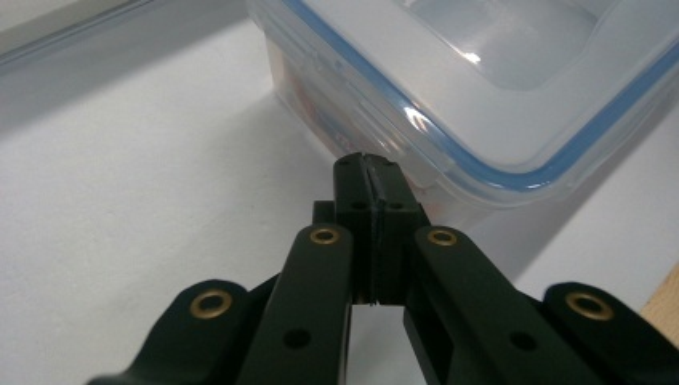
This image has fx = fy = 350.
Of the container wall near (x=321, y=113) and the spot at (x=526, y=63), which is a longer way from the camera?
The spot at (x=526, y=63).
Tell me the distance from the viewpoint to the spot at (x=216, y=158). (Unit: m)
0.15 m.
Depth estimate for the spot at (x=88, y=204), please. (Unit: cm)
14 cm.
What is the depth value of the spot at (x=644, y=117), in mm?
179 mm.
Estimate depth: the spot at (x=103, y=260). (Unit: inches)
5 in.
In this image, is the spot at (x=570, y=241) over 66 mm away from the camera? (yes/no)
Yes.
